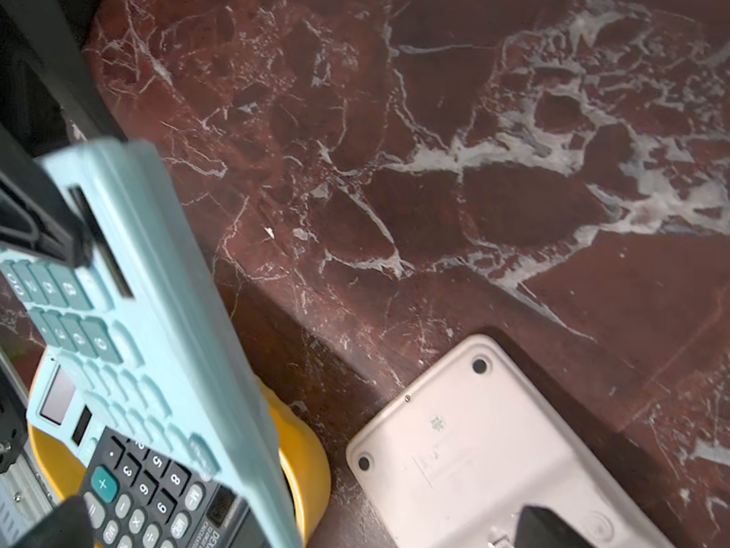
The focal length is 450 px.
Seen from the camera, does the black calculator near [174, 527] appear closer or farther than the topmost light blue calculator near [130, 318]?
farther
is the claw on the right of the topmost light blue calculator near [130, 318]? Answer yes or no.
yes
gripper left or right of the black calculator near [174, 527]?
right
Measured from the topmost light blue calculator near [130, 318], is the black calculator near [174, 527] up or down in the camera frame?
down
